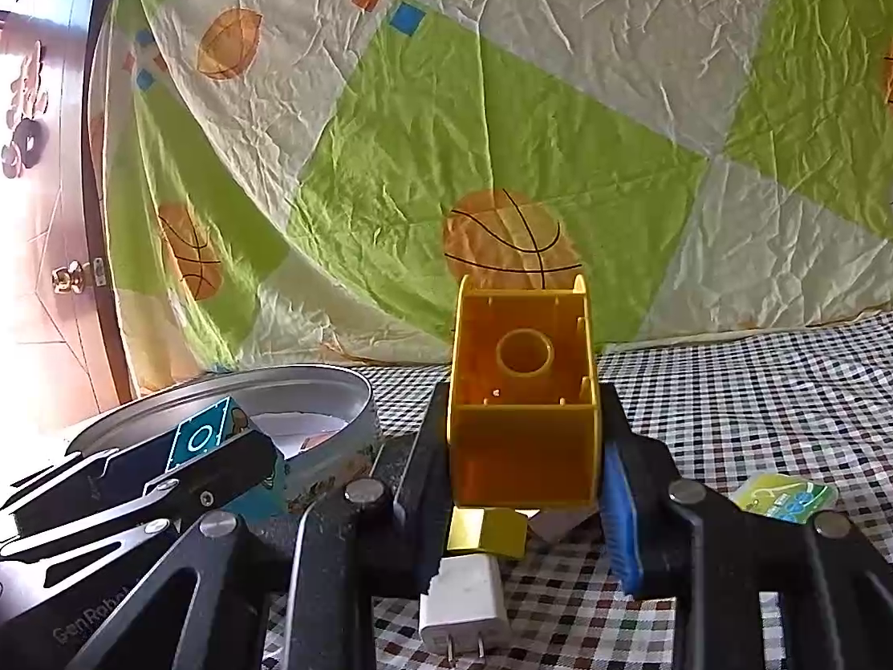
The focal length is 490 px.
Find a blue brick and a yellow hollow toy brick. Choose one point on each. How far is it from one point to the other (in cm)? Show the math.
Blue brick: at (197, 435), depth: about 15.4 cm
Yellow hollow toy brick: at (523, 424), depth: about 9.6 cm
Difference across the image: about 13.1 cm
Depth difference = 15.4 - 9.6 = 5.8 cm
Distance = sqrt(difference across the image^2 + depth difference^2) = sqrt(13.1^2 + 5.8^2) = 14.3 cm
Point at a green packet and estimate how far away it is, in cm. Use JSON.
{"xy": [784, 500], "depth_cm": 19.3}
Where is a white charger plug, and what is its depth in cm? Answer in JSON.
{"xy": [463, 599], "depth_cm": 17.3}
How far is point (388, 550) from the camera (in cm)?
6.6
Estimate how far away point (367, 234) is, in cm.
58.0
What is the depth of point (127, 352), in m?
0.66
